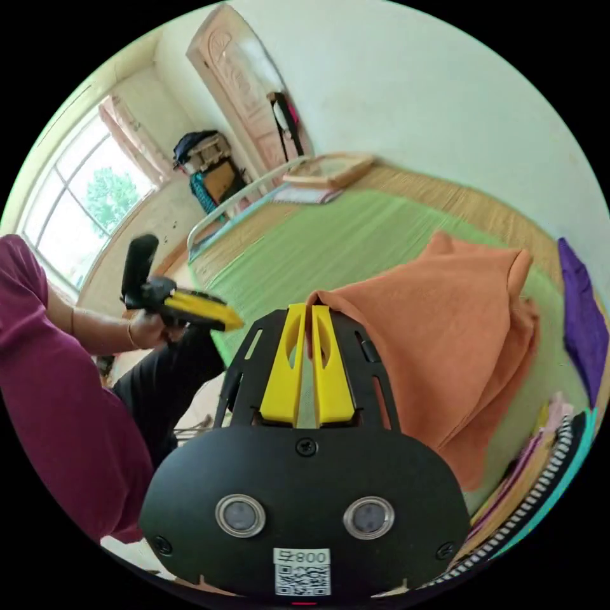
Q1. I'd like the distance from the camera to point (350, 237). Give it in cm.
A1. 46.5 cm

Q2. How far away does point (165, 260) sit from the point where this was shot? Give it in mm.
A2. 2239 mm

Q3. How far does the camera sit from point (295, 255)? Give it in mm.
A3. 487 mm

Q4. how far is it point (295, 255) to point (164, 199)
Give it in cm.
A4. 270.1 cm

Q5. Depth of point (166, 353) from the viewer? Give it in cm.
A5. 35.8 cm

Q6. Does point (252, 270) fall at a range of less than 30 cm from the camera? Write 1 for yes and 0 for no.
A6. 0

